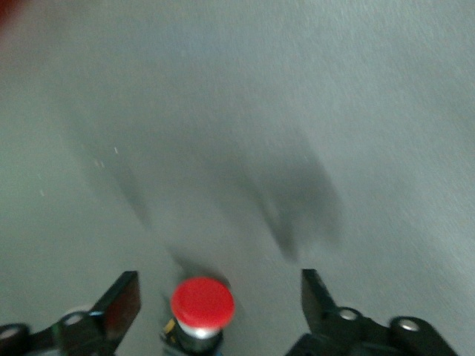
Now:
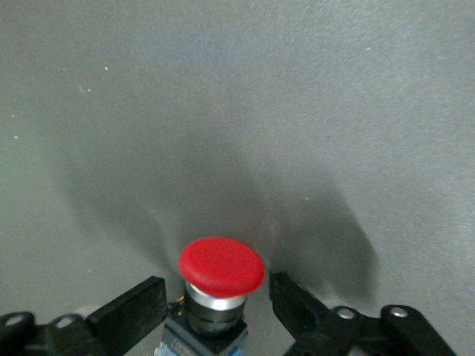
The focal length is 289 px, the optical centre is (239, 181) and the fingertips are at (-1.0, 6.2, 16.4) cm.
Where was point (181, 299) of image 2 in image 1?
[172, 325]
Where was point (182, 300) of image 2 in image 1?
[173, 328]
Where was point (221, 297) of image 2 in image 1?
[202, 330]
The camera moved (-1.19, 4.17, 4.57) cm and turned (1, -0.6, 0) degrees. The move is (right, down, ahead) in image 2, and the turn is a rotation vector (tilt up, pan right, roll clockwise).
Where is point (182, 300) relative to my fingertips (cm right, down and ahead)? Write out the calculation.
Same point in image 1: (173, 328)
Lens distortion: small
Corrected for the turn = (173, 328) rotated by (-1, 0.6, 0) degrees = (176, 334)
Disparity in y = 334 − 300 = 34 px
Pixels from centre = 334 − 181 = 153 px
Depth = (focal length × move down − pixels from centre × move ahead) / disparity = (289 × 4.17 − 153 × 4.57) / 34 = (1205.13 − 699.21) / 34 = 505.92 / 34 = 14.9 cm
Right of the camera = (x − centre x) × depth / focal length = (182 − 239) × 14.9 / 289 = -2.9 cm
Down from the camera = (y − centre y) × depth / focal length = (300 − 181) × 14.9 / 289 = 6.1 cm
Offset = (right, down, depth) − fingertips = (-2.9, 6.1, 14.9) − (-1.0, 6.2, 16.4) = (-1.9, -0.1, -1.5) cm
Between the fingers? yes
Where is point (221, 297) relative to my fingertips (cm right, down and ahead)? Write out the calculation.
Same point in image 1: (202, 330)
Lens distortion: small
Corrected for the turn = (202, 330) rotated by (-1, 0.6, 0) degrees = (205, 336)
Disparity in y = 336 − 297 = 39 px
Pixels from centre = 336 − 181 = 155 px
Depth = (focal length × move down − pixels from centre × move ahead) / disparity = (289 × 4.17 − 155 × 4.57) / 39 = (1205.13 − 708.35) / 39 = 496.78 / 39 = 12.7 cm
Right of the camera = (x − centre x) × depth / focal length = (221 − 239) × 12.7 / 289 = -0.8 cm
Down from the camera = (y − centre y) × depth / focal length = (297 − 181) × 12.7 / 289 = 5.1 cm
Offset = (right, down, depth) − fingertips = (-0.8, 5.1, 12.7) − (-1.0, 6.2, 16.4) = (0.2, -1.1, -3.7) cm
Between the fingers? maybe
